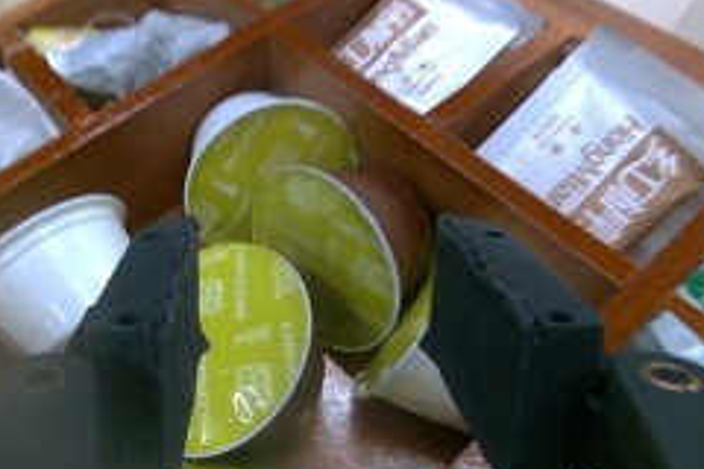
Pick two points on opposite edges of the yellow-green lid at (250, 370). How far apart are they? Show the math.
True size: about 4.7 cm
Endpoints: (246, 439), (260, 246)
Size in the image = sqrt((260 - 246)^2 + (439 - 246)^2) = 194 px
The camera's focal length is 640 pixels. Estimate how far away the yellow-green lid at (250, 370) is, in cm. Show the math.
Depth = focal length * true size / size in the image = 640 * 4.7 / 194 = 15.5 cm
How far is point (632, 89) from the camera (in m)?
0.17
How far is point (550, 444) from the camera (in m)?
0.07
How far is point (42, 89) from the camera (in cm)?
18.9
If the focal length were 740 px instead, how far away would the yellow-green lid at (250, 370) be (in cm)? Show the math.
Depth = focal length * true size / size in the image = 740 * 4.7 / 194 = 17.9 cm
